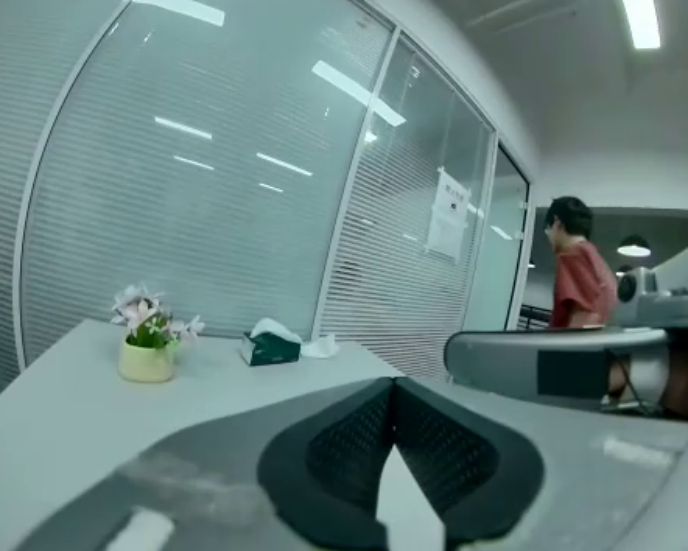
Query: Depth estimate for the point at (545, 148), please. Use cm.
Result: 164.8 cm.
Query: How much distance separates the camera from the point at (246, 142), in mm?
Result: 667 mm.
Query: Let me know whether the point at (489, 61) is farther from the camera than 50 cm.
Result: Yes.
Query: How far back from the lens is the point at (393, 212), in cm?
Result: 97.9 cm.
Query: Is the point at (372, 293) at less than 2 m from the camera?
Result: Yes.
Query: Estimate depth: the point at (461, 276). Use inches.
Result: 51.3 in.
